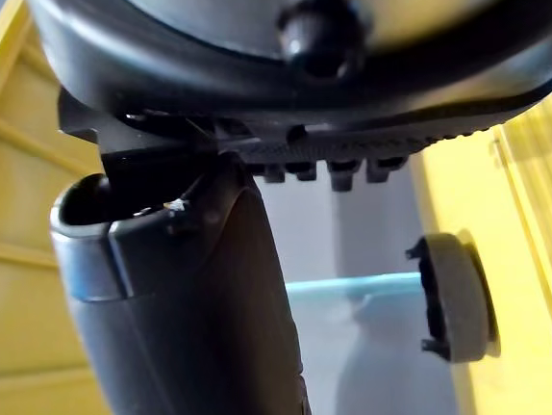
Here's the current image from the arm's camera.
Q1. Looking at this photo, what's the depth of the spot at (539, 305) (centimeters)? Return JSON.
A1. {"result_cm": 13.2}

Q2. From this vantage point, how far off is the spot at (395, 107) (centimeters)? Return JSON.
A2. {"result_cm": 5.7}

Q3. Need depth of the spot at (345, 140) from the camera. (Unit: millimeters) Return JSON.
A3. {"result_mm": 68}

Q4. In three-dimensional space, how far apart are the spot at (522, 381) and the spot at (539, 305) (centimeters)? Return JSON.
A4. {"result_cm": 4.6}

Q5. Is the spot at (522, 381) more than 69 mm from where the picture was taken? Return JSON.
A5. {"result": true}

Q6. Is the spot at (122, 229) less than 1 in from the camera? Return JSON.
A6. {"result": false}

